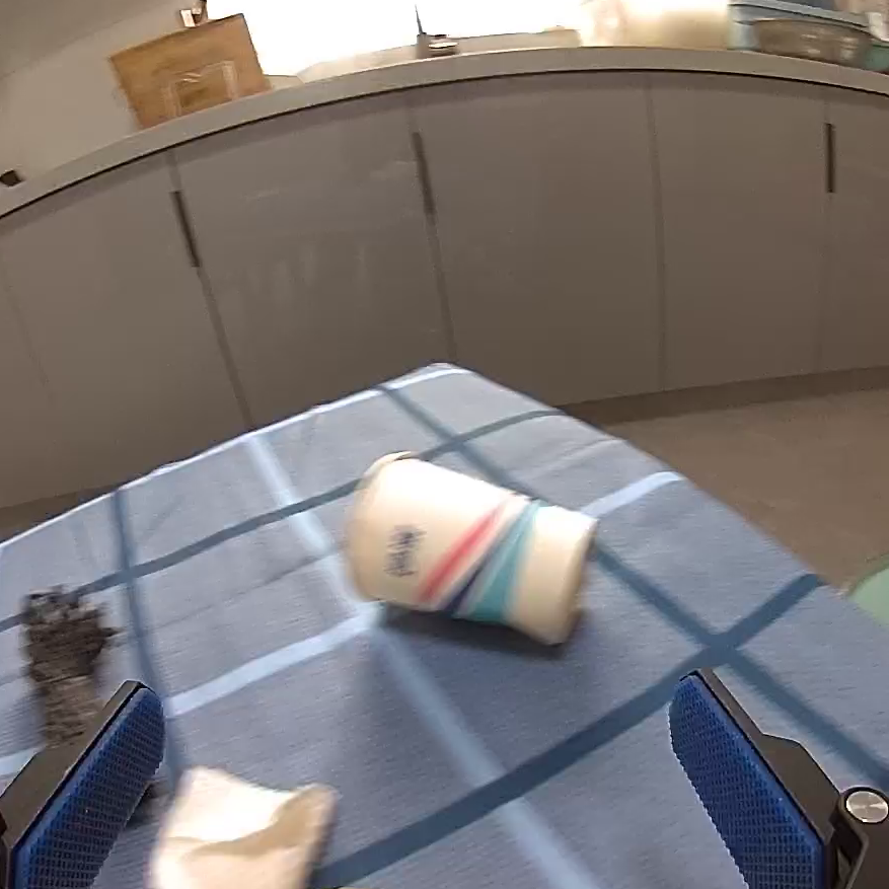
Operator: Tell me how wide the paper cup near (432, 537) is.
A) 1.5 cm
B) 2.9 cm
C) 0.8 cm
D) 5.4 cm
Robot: D
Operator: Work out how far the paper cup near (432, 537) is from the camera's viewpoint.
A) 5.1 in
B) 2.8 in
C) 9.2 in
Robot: C
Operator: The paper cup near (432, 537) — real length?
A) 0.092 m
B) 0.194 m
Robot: A
